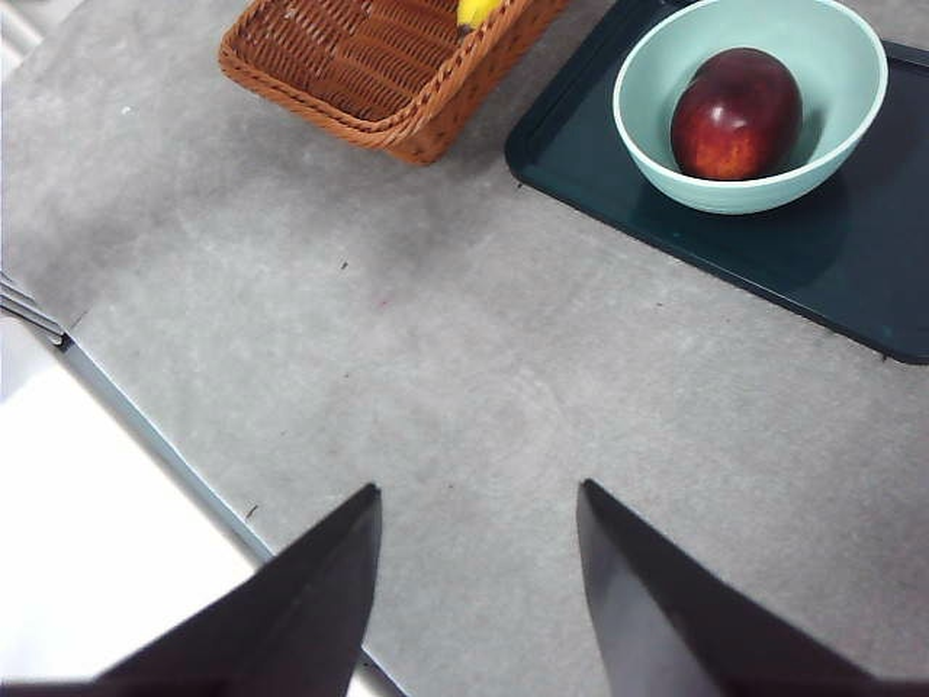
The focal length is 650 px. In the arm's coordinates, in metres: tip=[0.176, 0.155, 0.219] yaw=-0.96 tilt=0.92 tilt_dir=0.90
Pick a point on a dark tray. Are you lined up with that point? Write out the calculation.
Dark tray: at (839, 254)
Going straight down, the gripper lands at: (629, 618)
Offset right in the image ≈ 0.117 m
Offset up in the image ≈ 0.159 m
Image right, in the arm's axes = (cos(yaw), sin(yaw)) = (cos(-0.96), sin(-0.96)) = (0.574, -0.819)
Image up, in the arm's axes = (-sin(yaw), cos(yaw)) = (0.819, 0.574)
Move = offset right * image right + offset up * image up = 0.117 * (0.574, -0.819) + 0.159 * (0.819, 0.574) = (0.197, -0.005) m
New position = tip + move = (0.176, 0.155) + (0.197, -0.005) = (0.373, 0.150) m
Length of the move = sqrt(0.197^2 + (-0.005)^2) = 0.197 m
Lined up (within 0.02 m)? 0.197 >= 0.02, so no
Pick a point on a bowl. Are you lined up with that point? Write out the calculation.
Bowl: at (833, 54)
Going straight down, the gripper lands at: (629, 618)
Offset right in the image ≈ 0.129 m
Offset up in the image ≈ 0.240 m
Image right, in the arm's axes = (cos(yaw), sin(yaw)) = (cos(-0.96), sin(-0.96)) = (0.574, -0.819)
Image up, in the arm's axes = (-sin(yaw), cos(yaw)) = (0.819, 0.574)
Move = offset right * image right + offset up * image up = 0.129 * (0.574, -0.819) + 0.240 * (0.819, 0.574) = (0.271, 0.032) m
New position = tip + move = (0.176, 0.155) + (0.271, 0.032) = (0.447, 0.187) m
Length of the move = sqrt(0.271^2 + 0.032^2) = 0.273 m
Lined up (within 0.02 m)? 0.273 >= 0.02, so no
